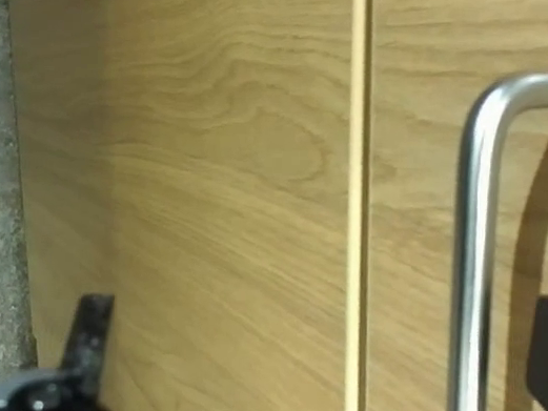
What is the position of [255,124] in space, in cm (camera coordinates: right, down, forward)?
(-0.8, -3.1, 30.0)

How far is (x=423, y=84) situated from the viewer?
219 mm

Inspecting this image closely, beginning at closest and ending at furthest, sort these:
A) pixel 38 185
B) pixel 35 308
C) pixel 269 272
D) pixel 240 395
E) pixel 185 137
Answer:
pixel 269 272 → pixel 240 395 → pixel 185 137 → pixel 38 185 → pixel 35 308

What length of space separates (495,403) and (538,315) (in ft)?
0.173

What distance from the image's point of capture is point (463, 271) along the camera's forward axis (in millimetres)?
176

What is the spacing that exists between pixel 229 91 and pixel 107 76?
0.532 feet

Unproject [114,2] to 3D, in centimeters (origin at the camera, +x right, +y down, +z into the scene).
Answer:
(-9.1, -11.6, 43.4)

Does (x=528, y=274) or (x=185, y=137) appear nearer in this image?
(x=528, y=274)

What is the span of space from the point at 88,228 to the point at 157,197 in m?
0.142

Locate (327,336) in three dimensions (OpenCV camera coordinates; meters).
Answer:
(0.018, 0.045, 0.266)

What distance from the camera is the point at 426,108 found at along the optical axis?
218 mm

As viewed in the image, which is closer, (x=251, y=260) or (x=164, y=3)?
(x=251, y=260)

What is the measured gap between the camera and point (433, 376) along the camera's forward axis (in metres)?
0.223

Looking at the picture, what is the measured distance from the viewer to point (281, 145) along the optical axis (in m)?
0.285

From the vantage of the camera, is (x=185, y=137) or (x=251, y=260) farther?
(x=185, y=137)

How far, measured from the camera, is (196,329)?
0.368 m

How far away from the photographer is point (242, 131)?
0.311 m

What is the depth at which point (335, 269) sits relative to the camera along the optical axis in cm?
25.9

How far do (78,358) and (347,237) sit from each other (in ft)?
0.459

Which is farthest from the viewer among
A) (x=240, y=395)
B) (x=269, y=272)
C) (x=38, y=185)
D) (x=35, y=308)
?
(x=35, y=308)

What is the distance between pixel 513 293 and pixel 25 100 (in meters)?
0.558

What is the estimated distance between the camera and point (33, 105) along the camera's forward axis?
2.114ft

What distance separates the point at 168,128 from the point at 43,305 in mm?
376
